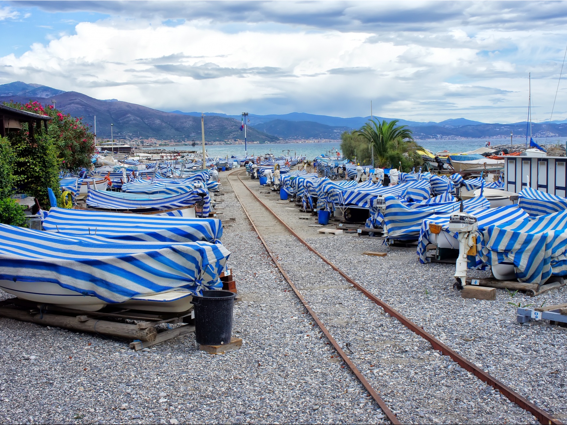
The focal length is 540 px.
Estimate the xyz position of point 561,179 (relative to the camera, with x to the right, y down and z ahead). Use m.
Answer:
(12.50, -1.48, 24.29)

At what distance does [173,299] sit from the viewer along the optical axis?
8.07 metres

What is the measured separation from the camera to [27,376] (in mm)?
6620

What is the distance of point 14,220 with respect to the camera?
41.9ft

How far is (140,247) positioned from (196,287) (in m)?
1.63

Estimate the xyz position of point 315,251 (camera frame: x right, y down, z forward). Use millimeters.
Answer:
(976, 1179, 16264)

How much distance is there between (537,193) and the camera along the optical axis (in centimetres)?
2058

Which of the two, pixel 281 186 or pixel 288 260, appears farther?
pixel 281 186

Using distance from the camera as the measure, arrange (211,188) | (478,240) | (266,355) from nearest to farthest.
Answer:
(266,355), (478,240), (211,188)

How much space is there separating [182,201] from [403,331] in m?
13.6

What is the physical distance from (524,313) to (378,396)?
379 centimetres

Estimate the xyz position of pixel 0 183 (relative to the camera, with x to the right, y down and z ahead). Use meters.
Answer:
(-7.00, -0.72, 13.21)

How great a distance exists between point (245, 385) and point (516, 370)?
11.1ft

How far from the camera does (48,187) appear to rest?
54.9 feet

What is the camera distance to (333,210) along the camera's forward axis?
24.5 meters

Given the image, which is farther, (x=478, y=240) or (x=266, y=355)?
(x=478, y=240)

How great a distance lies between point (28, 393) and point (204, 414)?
2155 mm

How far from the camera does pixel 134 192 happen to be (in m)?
25.6

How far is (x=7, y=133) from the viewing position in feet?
56.7

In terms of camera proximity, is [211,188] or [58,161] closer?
[58,161]

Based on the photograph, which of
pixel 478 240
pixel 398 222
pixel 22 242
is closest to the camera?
pixel 22 242

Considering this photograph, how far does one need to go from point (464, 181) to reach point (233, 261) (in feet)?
73.9

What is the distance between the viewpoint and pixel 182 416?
559 centimetres
